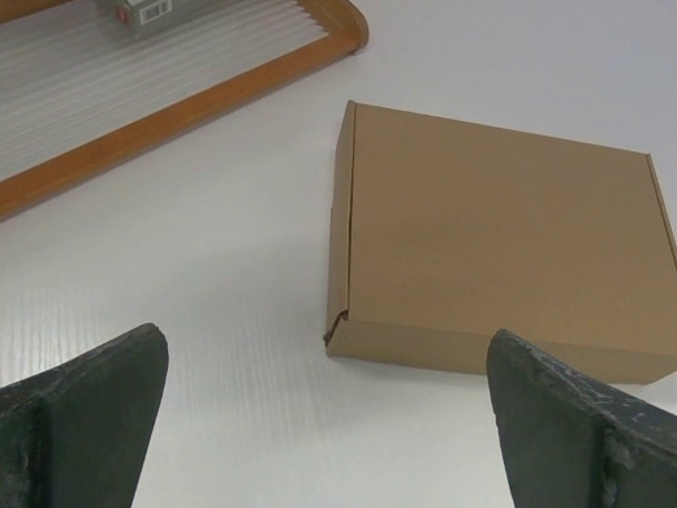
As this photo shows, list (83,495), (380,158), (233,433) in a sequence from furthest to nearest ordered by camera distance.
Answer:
(380,158) → (233,433) → (83,495)

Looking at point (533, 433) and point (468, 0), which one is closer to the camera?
point (533, 433)

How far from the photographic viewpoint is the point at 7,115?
438 mm

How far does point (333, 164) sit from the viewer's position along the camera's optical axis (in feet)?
1.569

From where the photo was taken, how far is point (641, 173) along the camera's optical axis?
456 mm

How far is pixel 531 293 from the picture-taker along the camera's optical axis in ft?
1.241

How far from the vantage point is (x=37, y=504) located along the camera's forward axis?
8.7 centimetres

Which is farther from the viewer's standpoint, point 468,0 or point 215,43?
point 468,0

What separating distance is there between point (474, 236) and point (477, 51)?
0.918 ft

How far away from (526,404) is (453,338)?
253 millimetres

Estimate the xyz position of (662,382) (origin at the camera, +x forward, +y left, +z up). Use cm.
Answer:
(43.6, -25.7, -10.2)

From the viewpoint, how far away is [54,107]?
45.0 centimetres

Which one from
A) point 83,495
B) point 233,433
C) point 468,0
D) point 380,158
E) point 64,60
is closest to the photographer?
point 83,495

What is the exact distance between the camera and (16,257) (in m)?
0.390

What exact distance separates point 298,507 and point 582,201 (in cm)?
30.2

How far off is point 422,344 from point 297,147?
8.07 inches

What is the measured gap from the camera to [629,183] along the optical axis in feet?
1.470

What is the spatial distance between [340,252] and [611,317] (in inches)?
7.55

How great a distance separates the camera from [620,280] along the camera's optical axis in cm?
39.8

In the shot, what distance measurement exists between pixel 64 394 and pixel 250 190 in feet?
1.190

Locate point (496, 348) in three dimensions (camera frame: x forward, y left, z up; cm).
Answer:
(14.0, -4.0, -2.4)

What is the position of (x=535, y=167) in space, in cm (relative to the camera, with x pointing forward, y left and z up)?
(43.6, -15.4, 6.7)

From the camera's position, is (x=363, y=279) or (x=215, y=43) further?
(x=215, y=43)
